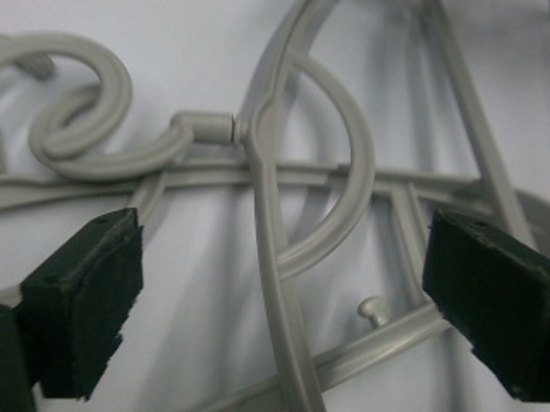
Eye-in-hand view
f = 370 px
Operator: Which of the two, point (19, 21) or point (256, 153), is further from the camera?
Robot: Point (19, 21)
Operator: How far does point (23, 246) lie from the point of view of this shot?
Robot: 12.9 centimeters
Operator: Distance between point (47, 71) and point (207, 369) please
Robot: 15.0 centimeters
